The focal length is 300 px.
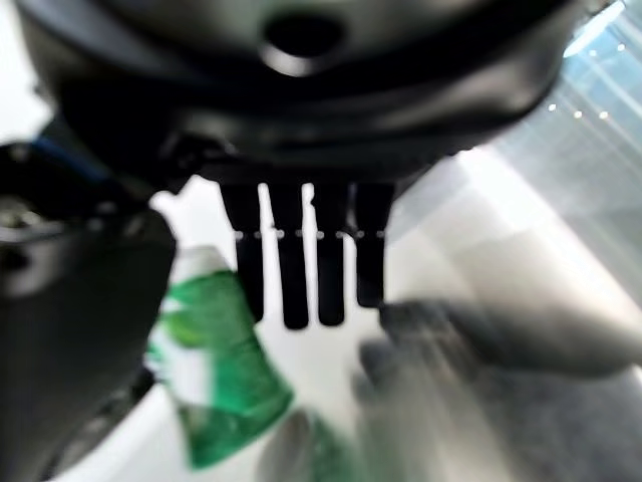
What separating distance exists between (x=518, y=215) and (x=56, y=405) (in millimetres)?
110

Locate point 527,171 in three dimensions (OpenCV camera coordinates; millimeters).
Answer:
(75, -29, 110)

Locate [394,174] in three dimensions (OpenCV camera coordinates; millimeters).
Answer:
(20, -20, 80)

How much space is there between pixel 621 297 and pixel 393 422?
0.233 ft

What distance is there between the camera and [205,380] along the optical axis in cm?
8.1

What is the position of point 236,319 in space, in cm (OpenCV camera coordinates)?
(-2.4, 2.0, 8.7)

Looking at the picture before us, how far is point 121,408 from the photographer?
0.069 m

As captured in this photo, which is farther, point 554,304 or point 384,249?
point 384,249

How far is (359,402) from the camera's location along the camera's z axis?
0.092 metres

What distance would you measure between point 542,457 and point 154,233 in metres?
0.118

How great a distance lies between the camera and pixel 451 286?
0.271 feet

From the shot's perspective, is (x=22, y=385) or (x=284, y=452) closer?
(x=22, y=385)

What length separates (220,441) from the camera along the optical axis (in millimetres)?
75

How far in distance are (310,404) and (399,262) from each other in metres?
0.050

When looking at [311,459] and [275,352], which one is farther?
[275,352]

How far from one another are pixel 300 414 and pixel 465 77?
0.111 m

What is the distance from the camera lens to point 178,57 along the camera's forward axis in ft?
0.153

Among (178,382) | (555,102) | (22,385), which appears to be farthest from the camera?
(555,102)

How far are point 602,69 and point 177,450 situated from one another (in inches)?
7.80

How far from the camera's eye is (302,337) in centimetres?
12.5

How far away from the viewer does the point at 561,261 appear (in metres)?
0.068

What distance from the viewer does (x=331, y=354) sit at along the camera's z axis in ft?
0.351

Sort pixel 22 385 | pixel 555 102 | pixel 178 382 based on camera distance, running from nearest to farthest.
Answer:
pixel 22 385, pixel 178 382, pixel 555 102
